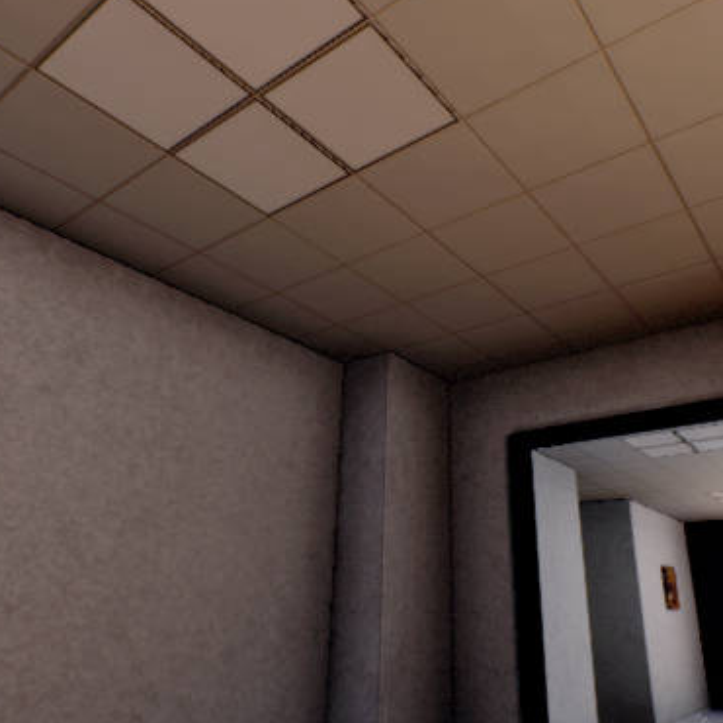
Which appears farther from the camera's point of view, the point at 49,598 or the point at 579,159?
the point at 49,598

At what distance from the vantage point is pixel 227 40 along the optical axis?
194 cm

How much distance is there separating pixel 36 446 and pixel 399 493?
2.04 meters

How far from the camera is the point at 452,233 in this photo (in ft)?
9.29

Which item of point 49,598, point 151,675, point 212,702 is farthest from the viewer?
point 212,702

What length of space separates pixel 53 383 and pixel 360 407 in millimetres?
1883

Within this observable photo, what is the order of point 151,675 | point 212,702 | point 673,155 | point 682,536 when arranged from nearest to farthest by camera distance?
point 673,155
point 151,675
point 212,702
point 682,536

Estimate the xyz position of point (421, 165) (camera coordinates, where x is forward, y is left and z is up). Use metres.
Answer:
(2.41, -0.24, 0.76)

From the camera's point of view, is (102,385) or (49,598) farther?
(102,385)

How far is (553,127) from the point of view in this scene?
2184mm

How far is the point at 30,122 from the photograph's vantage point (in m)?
2.34

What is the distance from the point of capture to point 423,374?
14.5ft

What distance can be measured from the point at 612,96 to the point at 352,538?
2.83 metres

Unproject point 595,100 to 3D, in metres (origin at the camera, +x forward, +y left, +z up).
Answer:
(2.06, -0.79, 0.88)

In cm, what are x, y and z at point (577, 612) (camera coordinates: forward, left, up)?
(644, -230, -266)

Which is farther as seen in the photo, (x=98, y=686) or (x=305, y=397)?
(x=305, y=397)

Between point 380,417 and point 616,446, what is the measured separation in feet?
11.0

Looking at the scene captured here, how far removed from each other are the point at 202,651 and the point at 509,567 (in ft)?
6.15

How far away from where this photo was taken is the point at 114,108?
7.36 ft

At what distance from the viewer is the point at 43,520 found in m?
2.70

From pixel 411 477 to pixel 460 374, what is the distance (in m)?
0.89

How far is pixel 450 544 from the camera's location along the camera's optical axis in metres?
4.21

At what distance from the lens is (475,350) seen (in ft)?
13.3
